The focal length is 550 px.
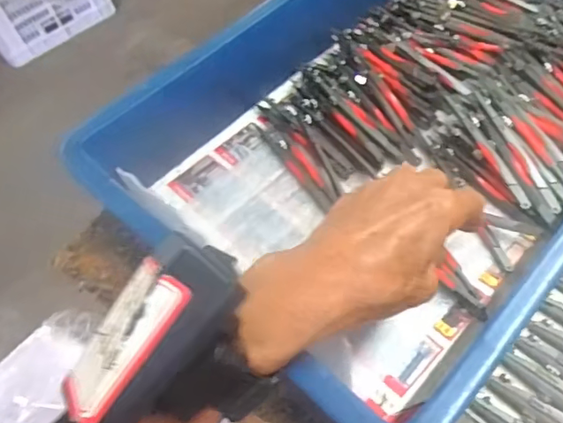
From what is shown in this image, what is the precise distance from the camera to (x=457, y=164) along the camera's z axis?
15.26 inches

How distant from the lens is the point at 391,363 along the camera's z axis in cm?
32.0

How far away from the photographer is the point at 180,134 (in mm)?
416

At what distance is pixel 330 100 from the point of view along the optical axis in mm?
422

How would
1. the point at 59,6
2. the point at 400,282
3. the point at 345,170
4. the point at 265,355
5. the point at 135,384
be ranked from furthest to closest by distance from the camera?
the point at 59,6 > the point at 345,170 > the point at 400,282 > the point at 265,355 > the point at 135,384

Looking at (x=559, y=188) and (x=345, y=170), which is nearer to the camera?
(x=559, y=188)

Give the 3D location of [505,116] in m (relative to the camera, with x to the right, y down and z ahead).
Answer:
(0.161, -0.068, 0.375)

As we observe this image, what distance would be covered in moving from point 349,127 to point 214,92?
0.352 feet

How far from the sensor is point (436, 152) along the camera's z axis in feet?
1.29

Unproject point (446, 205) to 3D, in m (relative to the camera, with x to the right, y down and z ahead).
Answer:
(0.080, -0.003, 0.254)

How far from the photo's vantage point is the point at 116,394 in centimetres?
18.7

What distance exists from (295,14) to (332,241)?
0.26 meters

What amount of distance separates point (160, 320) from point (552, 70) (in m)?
0.35

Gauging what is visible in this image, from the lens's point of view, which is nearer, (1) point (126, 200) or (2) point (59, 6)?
(1) point (126, 200)

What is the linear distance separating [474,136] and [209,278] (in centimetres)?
25.5

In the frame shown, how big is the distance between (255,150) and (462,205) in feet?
0.66

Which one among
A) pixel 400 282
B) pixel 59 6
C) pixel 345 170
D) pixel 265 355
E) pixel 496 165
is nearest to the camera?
pixel 265 355

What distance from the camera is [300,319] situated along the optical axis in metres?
0.23

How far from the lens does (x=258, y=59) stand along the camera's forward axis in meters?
0.44

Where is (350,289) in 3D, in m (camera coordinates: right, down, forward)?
(0.031, 0.034, 0.236)

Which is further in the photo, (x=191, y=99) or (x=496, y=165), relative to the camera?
(x=191, y=99)

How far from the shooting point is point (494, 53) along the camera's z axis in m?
0.43

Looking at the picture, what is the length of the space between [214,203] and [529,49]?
0.27 metres
